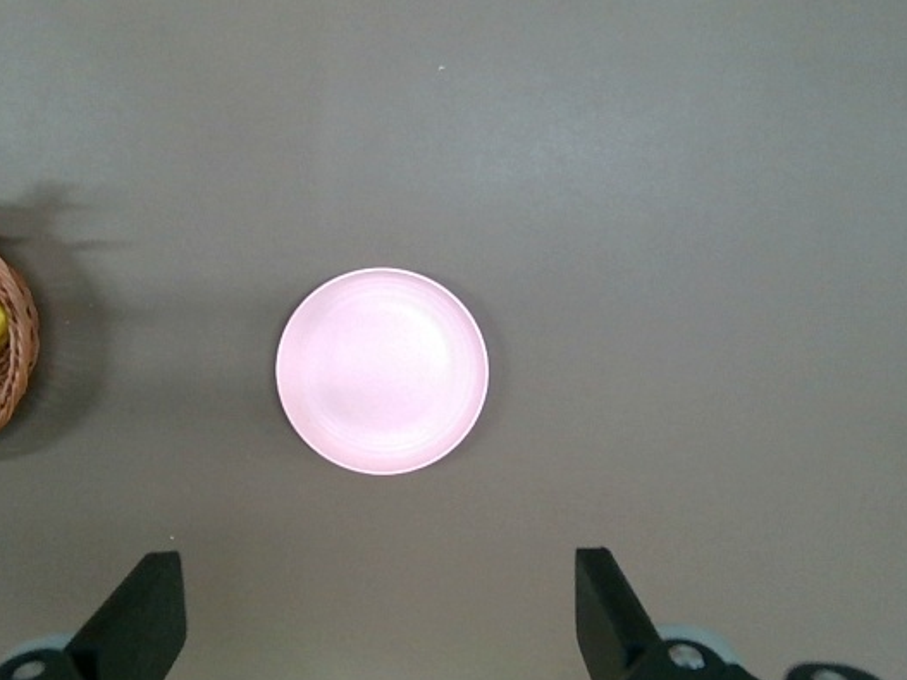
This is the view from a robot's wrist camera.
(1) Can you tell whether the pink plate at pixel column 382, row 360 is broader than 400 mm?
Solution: Nope.
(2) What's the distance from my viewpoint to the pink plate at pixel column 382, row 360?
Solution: Its depth is about 63.5 cm.
